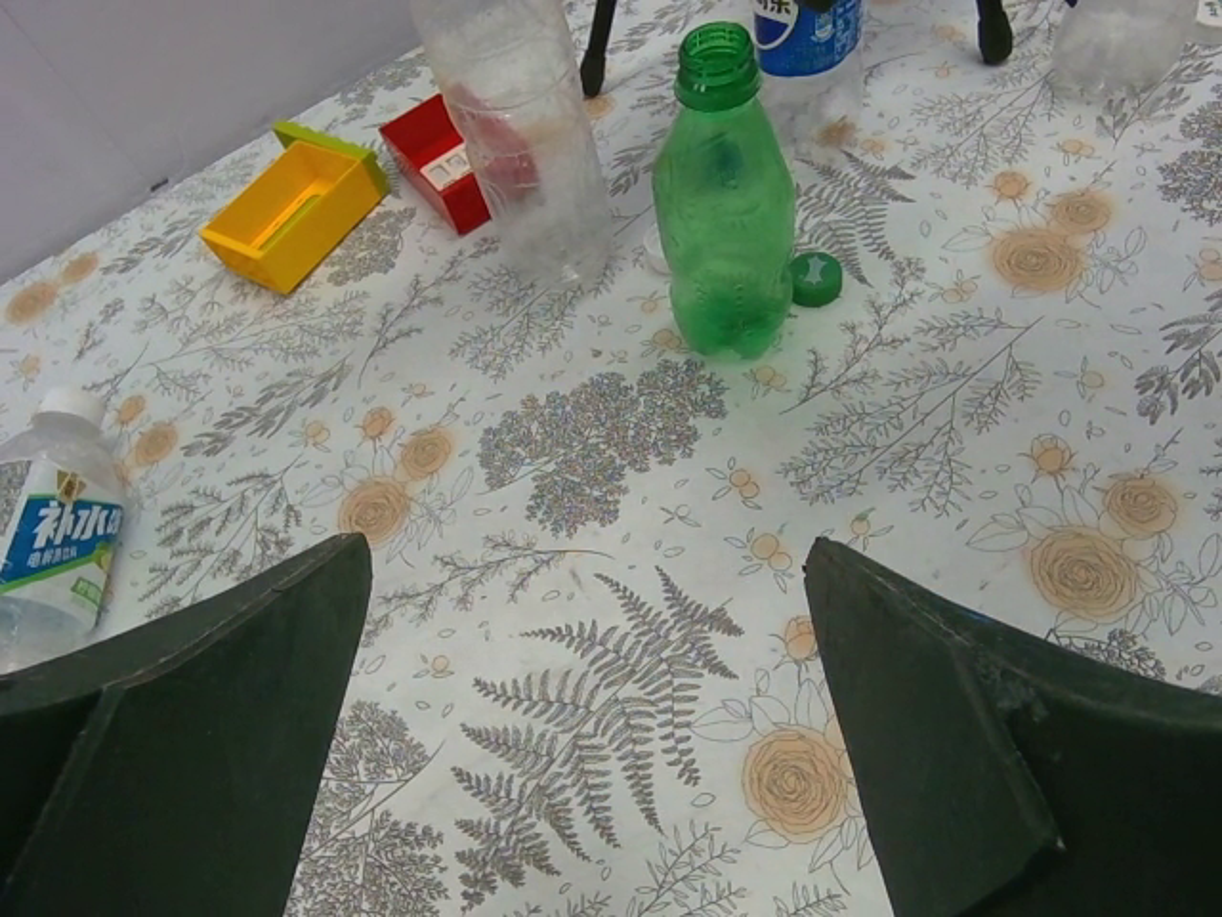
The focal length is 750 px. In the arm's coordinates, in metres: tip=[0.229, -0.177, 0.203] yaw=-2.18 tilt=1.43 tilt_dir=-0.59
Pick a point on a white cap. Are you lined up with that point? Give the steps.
White cap: at (65, 400)
Going straight down, the gripper lands at: (670, 744)
Gap right in the image: about -0.319 m
Gap up in the image: about 0.180 m
Image right, in the arm's axes = (cos(yaw), sin(yaw)) = (cos(-2.18), sin(-2.18)) = (-0.572, -0.820)
Image up, in the arm's axes = (-sin(yaw), cos(yaw)) = (0.820, -0.572)
Move = gap right * image right + gap up * image up = -0.319 * (-0.572, -0.820) + 0.180 * (0.820, -0.572) = (0.330, 0.159) m
Target = tip + move = (0.229, -0.177) + (0.330, 0.159) = (0.559, -0.018) m
Length of the move = sqrt(0.330^2 + 0.159^2) = 0.366 m
Lined up (within 0.02 m)? 0.366 >= 0.02, so no
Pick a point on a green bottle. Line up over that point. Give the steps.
Green bottle: at (722, 186)
Going straight down, the gripper lands at: (670, 744)
Gap right in the image: about 0.041 m
Gap up in the image: about 0.185 m
Image right, in the arm's axes = (cos(yaw), sin(yaw)) = (cos(-2.18), sin(-2.18)) = (-0.572, -0.820)
Image up, in the arm's axes = (-sin(yaw), cos(yaw)) = (0.820, -0.572)
Move = gap right * image right + gap up * image up = 0.041 * (-0.572, -0.820) + 0.185 * (0.820, -0.572) = (0.128, -0.139) m
Target = tip + move = (0.229, -0.177) + (0.128, -0.139) = (0.357, -0.316) m
Length of the move = sqrt(0.128^2 + (-0.139)^2) = 0.189 m
Lined up before moving (within 0.02 m)? 0.189 >= 0.02, so no
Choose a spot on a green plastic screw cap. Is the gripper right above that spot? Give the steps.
Green plastic screw cap: at (816, 272)
Going straight down, the gripper lands at: (670, 744)
Gap right in the image: about 0.090 m
Gap up in the image: about 0.229 m
Image right, in the arm's axes = (cos(yaw), sin(yaw)) = (cos(-2.18), sin(-2.18)) = (-0.572, -0.820)
Image up, in the arm's axes = (-sin(yaw), cos(yaw)) = (0.820, -0.572)
Move = gap right * image right + gap up * image up = 0.090 * (-0.572, -0.820) + 0.229 * (0.820, -0.572) = (0.136, -0.205) m
Target = tip + move = (0.229, -0.177) + (0.136, -0.205) = (0.365, -0.382) m
Length of the move = sqrt(0.136^2 + (-0.205)^2) = 0.246 m
Lined up (within 0.02 m)? 0.246 >= 0.02, so no
